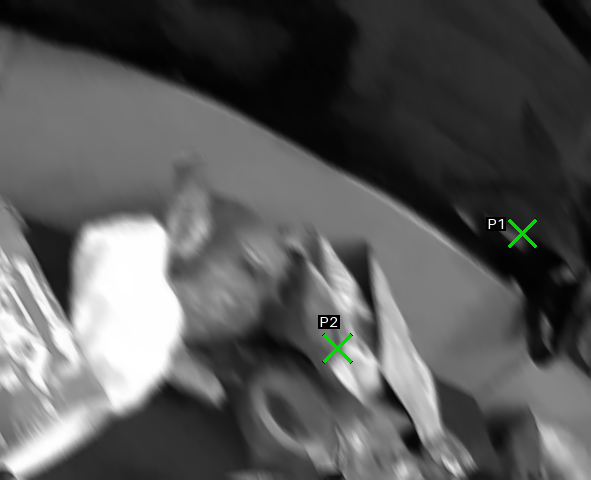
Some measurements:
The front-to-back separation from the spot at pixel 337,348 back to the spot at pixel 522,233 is 3.5 inches.
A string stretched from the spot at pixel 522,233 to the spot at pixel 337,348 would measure 6.8 inches.
